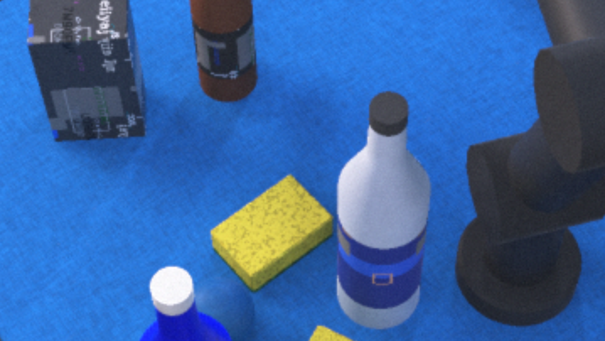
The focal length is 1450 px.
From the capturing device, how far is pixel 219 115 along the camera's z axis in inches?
57.76

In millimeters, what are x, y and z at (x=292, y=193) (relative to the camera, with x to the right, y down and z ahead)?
(-10, 21, 1376)

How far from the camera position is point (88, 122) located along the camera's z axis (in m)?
1.427

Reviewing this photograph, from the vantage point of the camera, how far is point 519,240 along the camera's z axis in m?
1.253

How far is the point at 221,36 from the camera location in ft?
4.534

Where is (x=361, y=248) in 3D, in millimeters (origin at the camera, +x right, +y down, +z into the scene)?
(49, 66, 1222)

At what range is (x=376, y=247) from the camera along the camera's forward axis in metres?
1.211

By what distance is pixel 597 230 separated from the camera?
1.390 meters

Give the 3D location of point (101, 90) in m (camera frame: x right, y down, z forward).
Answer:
(-0.192, -0.077, 1.383)

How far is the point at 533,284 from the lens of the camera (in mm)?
1317

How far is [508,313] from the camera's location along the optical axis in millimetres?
1315

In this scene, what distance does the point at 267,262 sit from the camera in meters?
1.337
